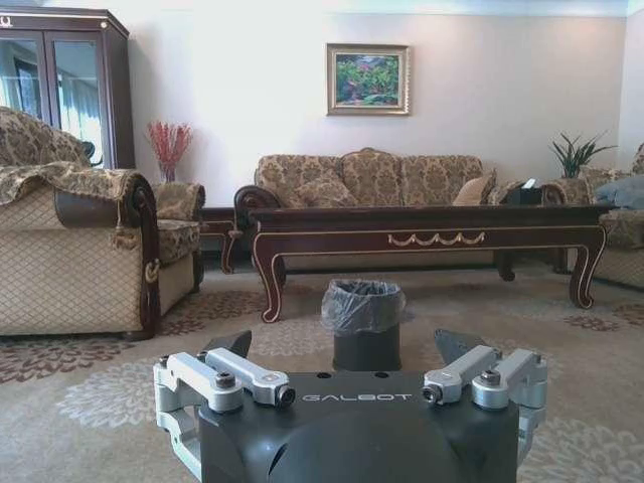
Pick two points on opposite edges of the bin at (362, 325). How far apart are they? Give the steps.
True size ≈ 23.1 cm
Edges: (325, 325), (398, 325)
Size in the image = 398 - 325 = 73 px
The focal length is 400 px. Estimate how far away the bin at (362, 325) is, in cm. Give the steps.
Distance from the camera = focal length × true size / size in the image = 400 × 23.1 / 73 = 126.6 cm
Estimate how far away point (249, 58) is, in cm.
364.0
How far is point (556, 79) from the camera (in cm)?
388.6
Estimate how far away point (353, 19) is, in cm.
367.7
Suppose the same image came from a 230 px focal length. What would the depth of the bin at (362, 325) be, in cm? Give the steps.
Distance from the camera = focal length × true size / size in the image = 230 × 23.1 / 73 = 72.8 cm
